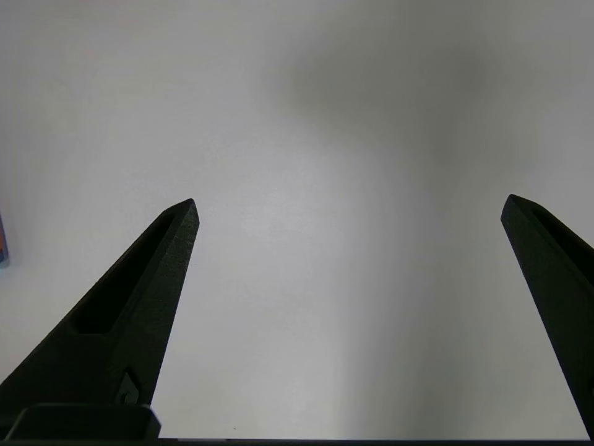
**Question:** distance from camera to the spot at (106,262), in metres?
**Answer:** 0.295 metres

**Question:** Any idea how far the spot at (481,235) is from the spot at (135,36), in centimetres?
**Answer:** 25.5 centimetres

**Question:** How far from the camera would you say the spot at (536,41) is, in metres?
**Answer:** 0.234 metres

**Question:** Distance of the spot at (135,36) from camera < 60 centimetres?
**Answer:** yes

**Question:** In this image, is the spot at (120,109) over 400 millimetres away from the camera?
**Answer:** no

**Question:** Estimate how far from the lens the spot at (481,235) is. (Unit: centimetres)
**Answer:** 26.8 centimetres

